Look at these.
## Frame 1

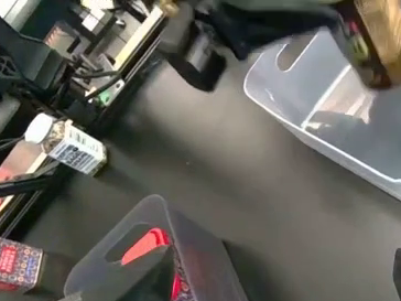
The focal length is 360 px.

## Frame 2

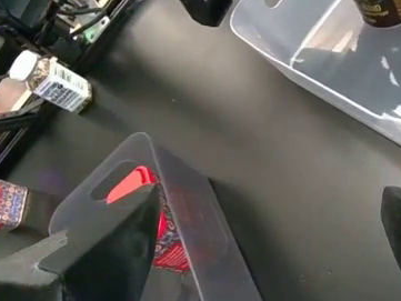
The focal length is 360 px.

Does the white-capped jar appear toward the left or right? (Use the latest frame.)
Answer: left
